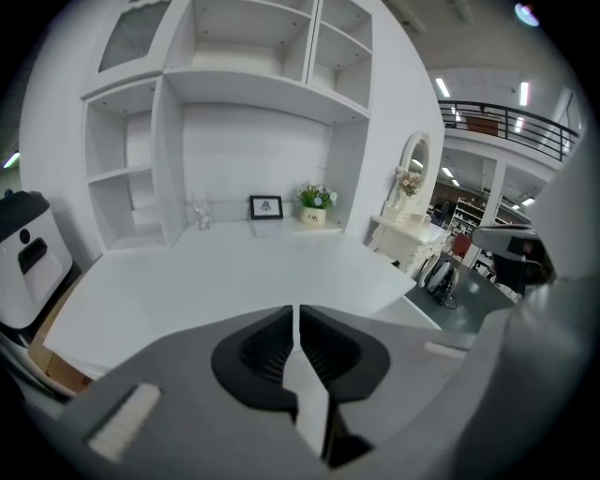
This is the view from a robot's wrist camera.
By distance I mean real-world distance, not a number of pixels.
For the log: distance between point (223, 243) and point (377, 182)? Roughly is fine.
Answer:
Looks like 107 cm.
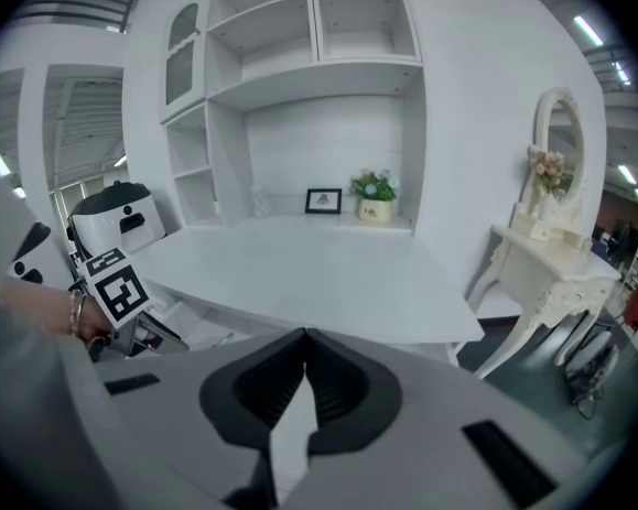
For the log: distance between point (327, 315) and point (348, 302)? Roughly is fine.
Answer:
Looks like 4 cm.
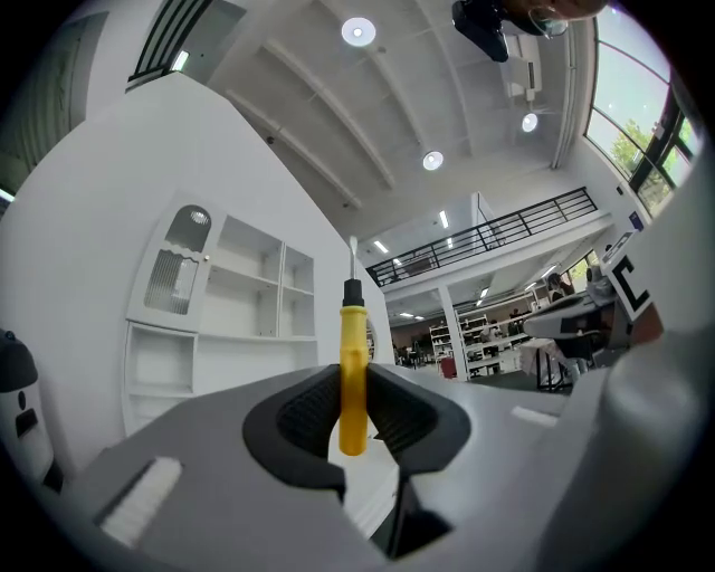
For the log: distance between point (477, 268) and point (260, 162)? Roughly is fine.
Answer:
Looks like 466 cm.
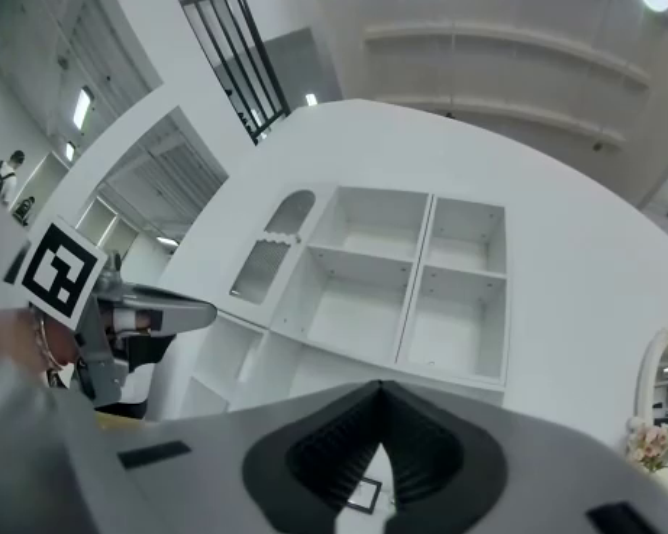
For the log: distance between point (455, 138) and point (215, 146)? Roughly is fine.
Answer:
Looks like 197 cm.
